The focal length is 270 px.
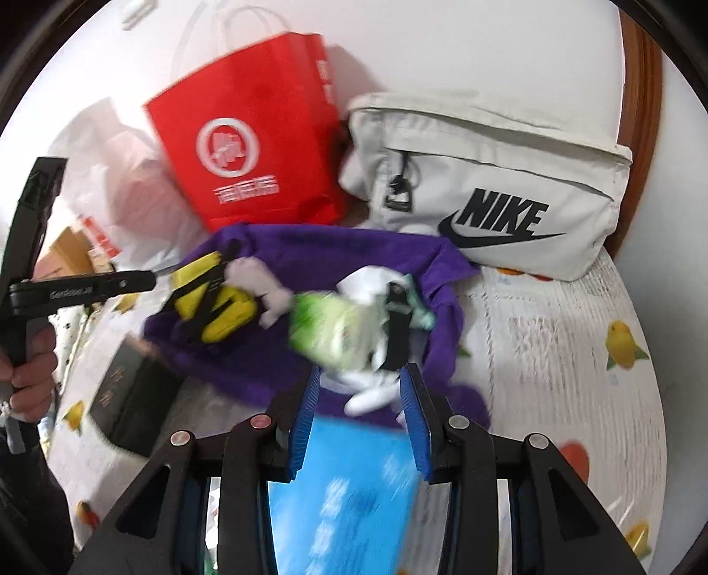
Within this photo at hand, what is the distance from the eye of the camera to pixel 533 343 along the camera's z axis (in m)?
0.23

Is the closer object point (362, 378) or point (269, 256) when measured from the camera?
point (362, 378)

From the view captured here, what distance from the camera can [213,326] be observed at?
253 millimetres

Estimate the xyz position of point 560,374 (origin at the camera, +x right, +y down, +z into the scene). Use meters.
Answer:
(0.190, 0.070, 0.201)

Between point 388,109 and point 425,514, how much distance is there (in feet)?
1.15

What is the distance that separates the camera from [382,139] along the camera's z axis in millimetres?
245

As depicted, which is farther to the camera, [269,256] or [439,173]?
[269,256]

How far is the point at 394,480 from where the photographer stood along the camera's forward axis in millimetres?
130

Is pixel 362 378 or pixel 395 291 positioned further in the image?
pixel 395 291

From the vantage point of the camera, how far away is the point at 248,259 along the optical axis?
0.30 metres

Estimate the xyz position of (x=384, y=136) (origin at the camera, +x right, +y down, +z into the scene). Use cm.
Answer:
(2.5, -16.8, 24.0)

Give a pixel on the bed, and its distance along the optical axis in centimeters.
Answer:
[575, 354], 20.8 centimeters

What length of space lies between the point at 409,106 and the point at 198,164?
27.7 cm

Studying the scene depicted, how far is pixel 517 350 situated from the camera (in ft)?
0.74

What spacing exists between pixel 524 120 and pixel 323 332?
284 mm

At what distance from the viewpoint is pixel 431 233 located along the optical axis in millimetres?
287

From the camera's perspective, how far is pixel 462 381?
0.714ft

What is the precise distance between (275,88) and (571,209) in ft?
1.09

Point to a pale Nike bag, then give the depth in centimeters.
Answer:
[496, 195], 22.4 centimeters

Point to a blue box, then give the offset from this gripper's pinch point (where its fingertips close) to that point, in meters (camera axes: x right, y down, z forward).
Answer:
(354, 487), offset (-0.004, 0.070, 0.000)
